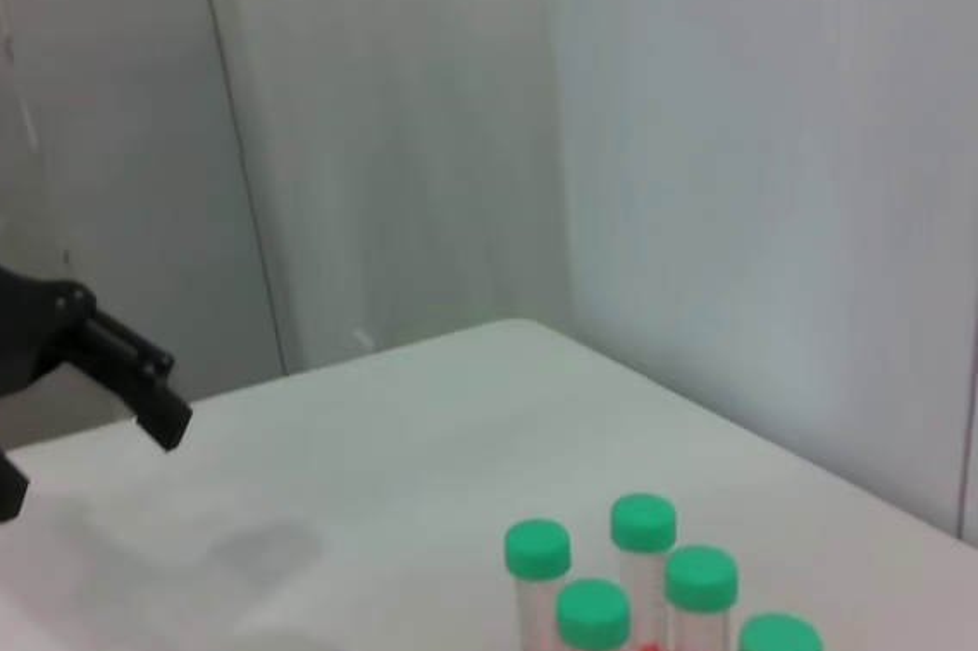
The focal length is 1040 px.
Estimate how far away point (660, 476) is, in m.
0.66
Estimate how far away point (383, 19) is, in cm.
115.9
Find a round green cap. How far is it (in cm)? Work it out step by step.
Location: (699, 586)
Edge pixels: (667, 579), (737, 579)
Span in pixels = 737 - 667 = 70 px
Actual span: about 2.5 cm
Depth = focal length * actual span / span in pixels = 1040 * 2.5 / 70 = 37.1 cm
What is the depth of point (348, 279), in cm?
151.5
